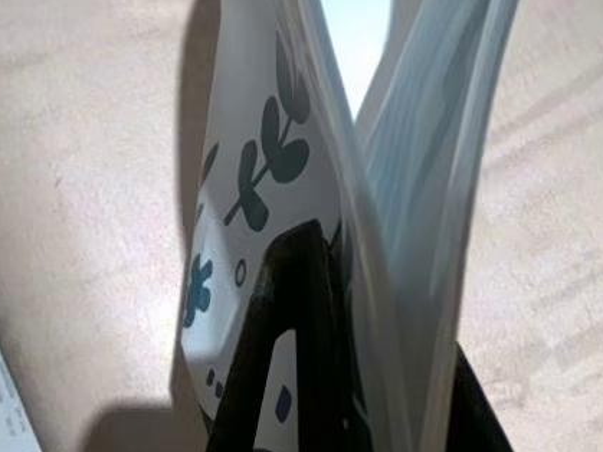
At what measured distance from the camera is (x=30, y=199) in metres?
0.240

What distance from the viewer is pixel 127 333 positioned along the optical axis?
23.5cm

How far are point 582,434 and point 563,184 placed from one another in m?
0.068

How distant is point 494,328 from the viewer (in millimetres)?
248

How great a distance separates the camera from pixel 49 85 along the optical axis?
0.246 meters

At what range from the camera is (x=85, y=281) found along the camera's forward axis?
0.237m

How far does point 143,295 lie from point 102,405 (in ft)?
0.098

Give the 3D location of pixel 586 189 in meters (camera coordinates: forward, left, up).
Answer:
(0.261, -0.079, 0.010)

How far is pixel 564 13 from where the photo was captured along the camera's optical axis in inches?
10.70

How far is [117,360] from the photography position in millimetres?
234

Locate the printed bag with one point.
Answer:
[367,84]

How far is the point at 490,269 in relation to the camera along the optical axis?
0.823ft

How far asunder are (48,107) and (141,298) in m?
0.057

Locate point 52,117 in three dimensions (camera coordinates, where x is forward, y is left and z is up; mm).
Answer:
(244, 66, 29)
